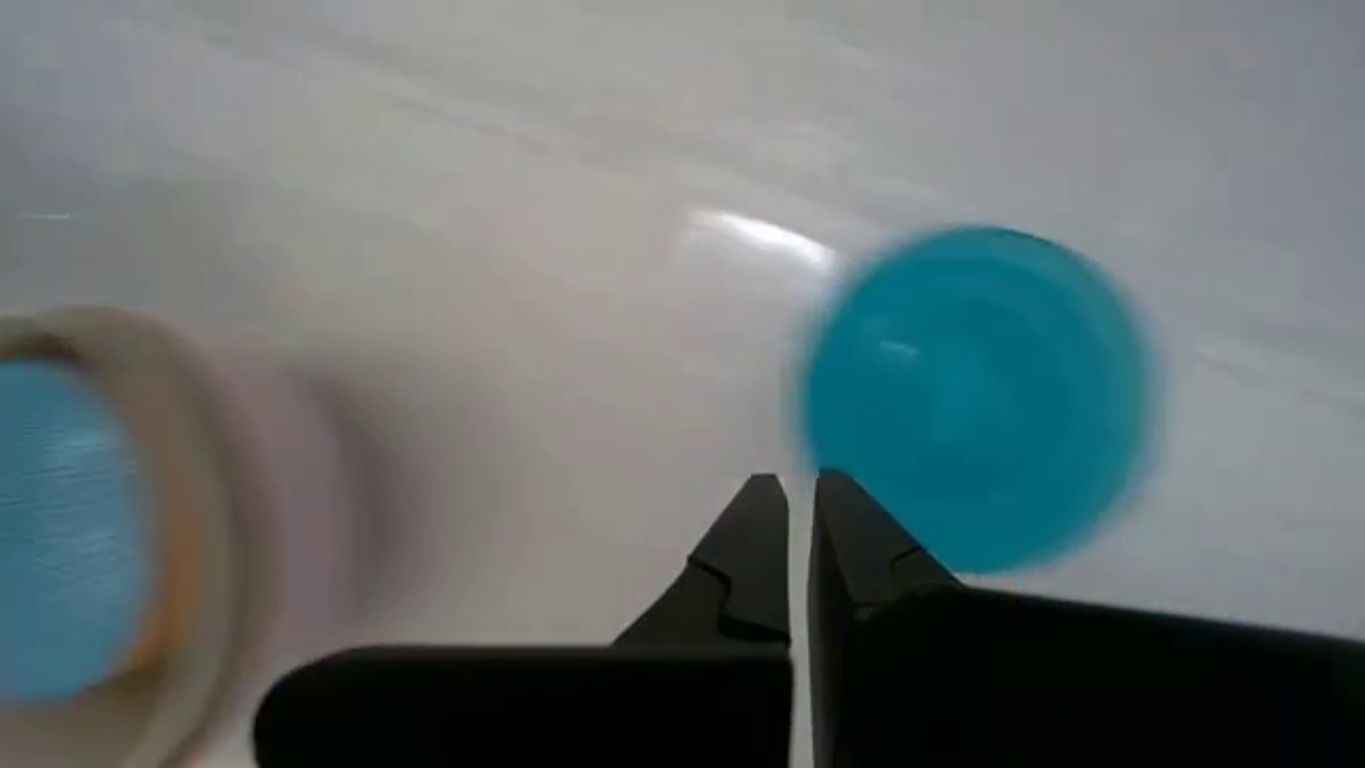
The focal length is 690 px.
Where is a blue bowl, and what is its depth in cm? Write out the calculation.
Position in the image: (977, 404)
Edges: (854, 286), (1118, 493)
Span in the image = √((1118 - 854)² + (493 - 286)²) = 335 px
Real span ≈ 11.3 cm
Depth = focal length × real span / span in the image = 690 × 11.3 / 335 = 23.3 cm
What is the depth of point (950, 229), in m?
0.250
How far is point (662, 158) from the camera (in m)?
0.284
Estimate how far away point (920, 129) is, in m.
0.256
